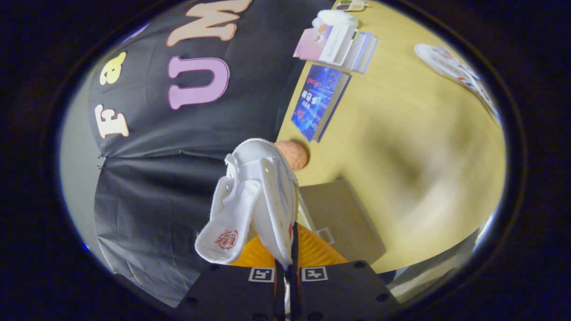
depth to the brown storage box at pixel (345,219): 295mm
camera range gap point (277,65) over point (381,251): 335mm
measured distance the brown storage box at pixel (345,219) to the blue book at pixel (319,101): 376mm
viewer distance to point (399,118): 244mm
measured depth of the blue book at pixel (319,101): 423mm
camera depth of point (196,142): 734mm
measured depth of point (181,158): 701mm
